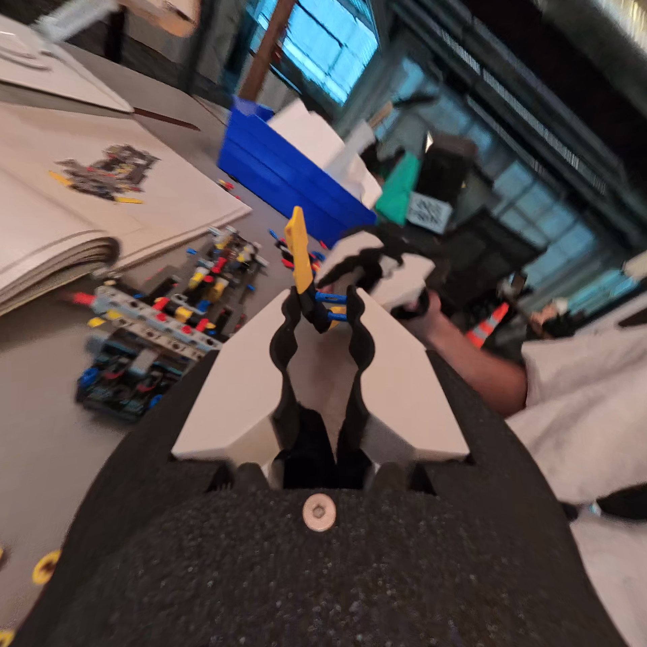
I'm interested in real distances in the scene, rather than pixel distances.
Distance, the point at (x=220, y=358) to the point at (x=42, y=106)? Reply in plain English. Roughly 40.1 cm in a straight line.
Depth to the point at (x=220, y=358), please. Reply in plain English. Roughly 9.1 cm from the viewpoint.
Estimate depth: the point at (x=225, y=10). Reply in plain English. Roughly 409.3 cm.
